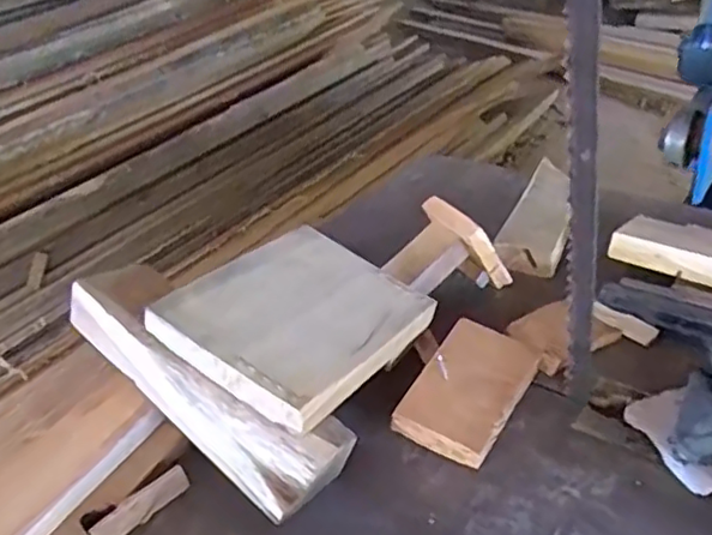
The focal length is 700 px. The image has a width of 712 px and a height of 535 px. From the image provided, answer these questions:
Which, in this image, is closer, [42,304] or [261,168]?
[42,304]

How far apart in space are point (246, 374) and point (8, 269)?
1.128 m

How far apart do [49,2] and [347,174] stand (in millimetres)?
832

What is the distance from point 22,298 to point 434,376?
113.3cm

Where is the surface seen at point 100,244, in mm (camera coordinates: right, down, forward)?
(-547, -50, 1492)

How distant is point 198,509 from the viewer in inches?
18.50

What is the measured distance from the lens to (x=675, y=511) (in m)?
0.432

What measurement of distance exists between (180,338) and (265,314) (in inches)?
2.53

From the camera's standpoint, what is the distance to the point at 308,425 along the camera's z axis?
17.52 inches

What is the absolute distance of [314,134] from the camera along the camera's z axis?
1.913m

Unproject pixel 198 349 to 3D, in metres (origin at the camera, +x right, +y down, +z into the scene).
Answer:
(-0.104, 0.054, 0.462)

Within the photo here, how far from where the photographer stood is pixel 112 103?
5.192 ft

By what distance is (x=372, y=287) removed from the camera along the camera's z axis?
55.9 centimetres

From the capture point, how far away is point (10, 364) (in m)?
1.312

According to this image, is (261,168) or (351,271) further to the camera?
(261,168)

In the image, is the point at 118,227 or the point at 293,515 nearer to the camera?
the point at 293,515

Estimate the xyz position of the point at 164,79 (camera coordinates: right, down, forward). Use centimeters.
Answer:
(-44.7, -43.8, 163.2)

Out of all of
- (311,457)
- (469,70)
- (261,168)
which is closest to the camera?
(311,457)

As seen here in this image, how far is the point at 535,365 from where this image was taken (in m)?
0.530

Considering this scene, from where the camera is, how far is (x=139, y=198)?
1.559 m

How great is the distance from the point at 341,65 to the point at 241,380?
1.667 metres

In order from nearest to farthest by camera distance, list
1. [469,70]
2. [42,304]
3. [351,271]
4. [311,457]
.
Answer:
[311,457] < [351,271] < [42,304] < [469,70]

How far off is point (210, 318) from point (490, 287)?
0.884 ft
